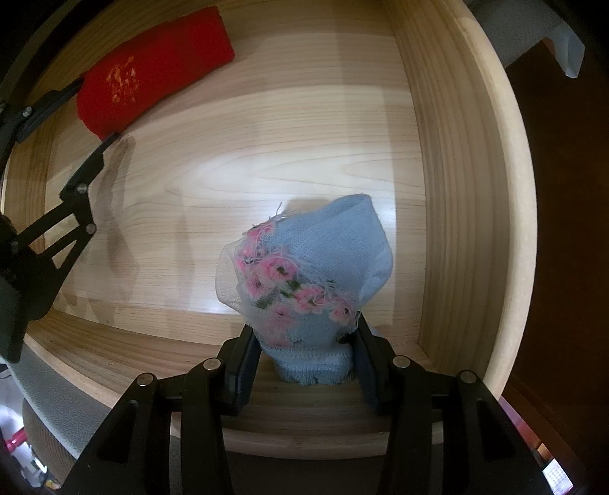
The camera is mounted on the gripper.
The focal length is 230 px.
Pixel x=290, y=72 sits 120 millimeters from the camera.
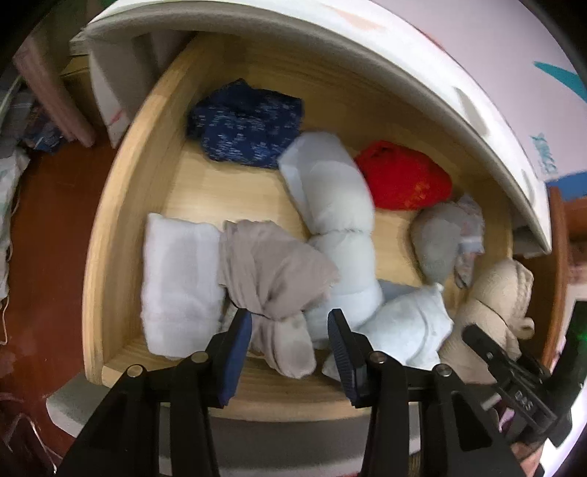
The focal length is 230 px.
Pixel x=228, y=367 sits 70 millimeters from the camera.
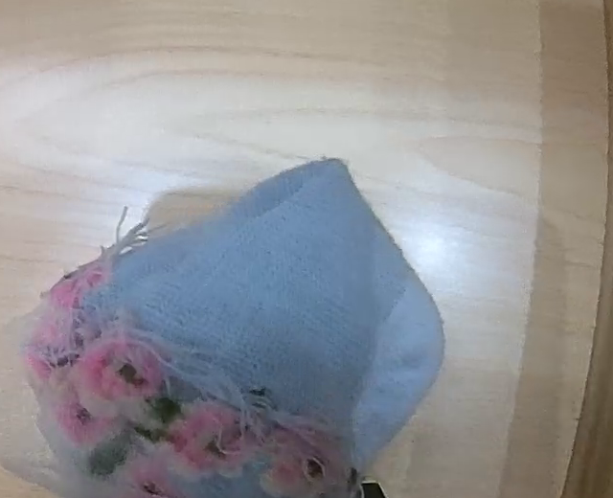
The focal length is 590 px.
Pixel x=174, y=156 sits 117 millimeters from the camera.
